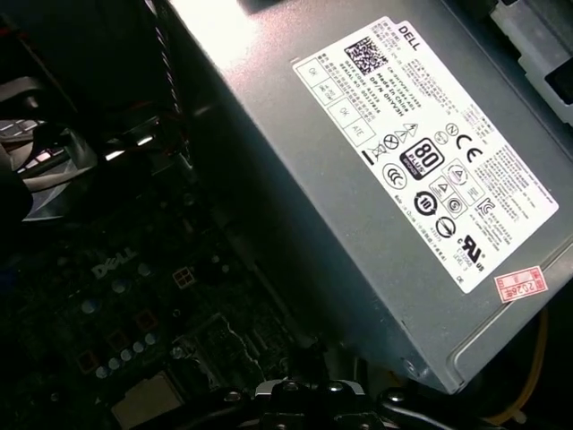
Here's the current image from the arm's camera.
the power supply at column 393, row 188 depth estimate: 9.6cm.
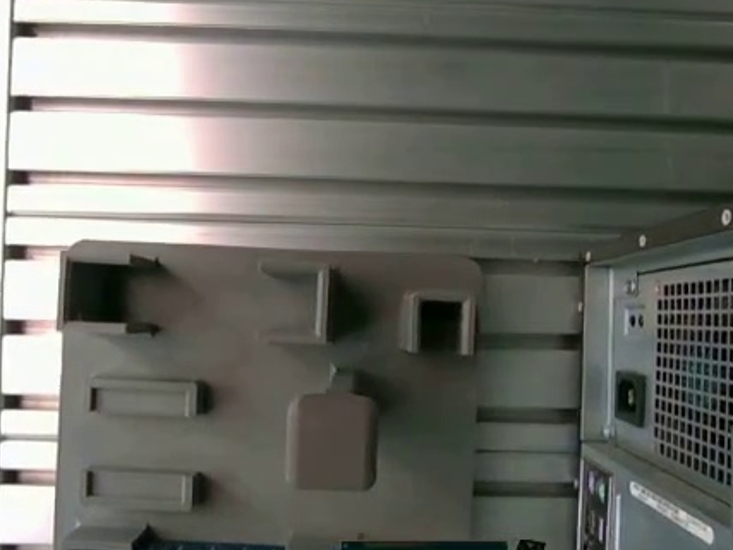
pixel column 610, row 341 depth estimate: 35.0cm.
